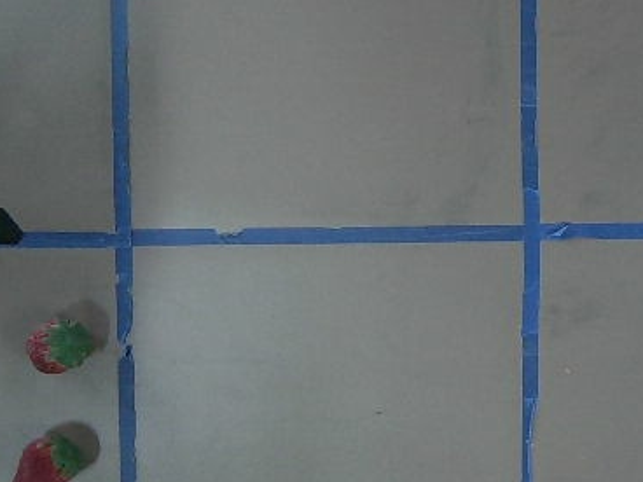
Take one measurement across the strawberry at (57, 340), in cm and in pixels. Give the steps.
True span ~ 3.0 cm
Edges: (48, 322), (70, 367)
Span in pixels = sqrt((70 - 48)**2 + (367 - 322)**2) = 50 px
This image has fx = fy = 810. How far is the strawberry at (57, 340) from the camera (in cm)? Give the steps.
Depth = focal length * true span / span in pixels = 810 * 3.0 / 50 = 48.6 cm
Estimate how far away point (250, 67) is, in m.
0.482
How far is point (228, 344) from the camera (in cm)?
48.8
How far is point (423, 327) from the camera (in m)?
0.493
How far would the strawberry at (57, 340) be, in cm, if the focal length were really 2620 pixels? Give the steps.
Depth = focal length * true span / span in pixels = 2620 * 3.0 / 50 = 157.2 cm
